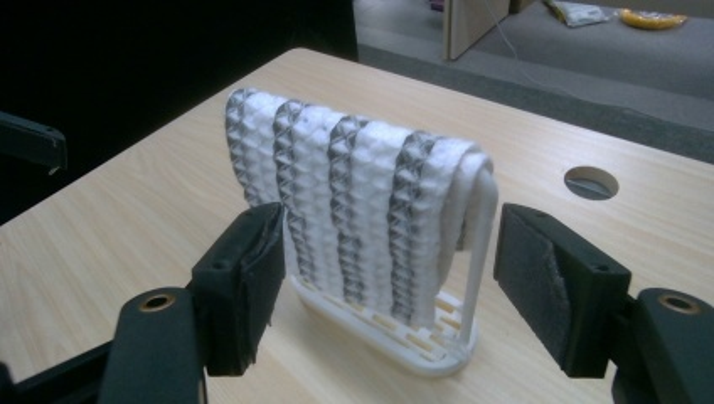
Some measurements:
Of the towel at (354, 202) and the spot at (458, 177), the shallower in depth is the spot at (458, 177).
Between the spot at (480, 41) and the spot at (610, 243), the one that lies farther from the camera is the spot at (480, 41).
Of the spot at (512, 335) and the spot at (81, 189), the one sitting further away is the spot at (81, 189).
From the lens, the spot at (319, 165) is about 181 mm away.
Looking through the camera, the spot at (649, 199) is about 348 mm away.
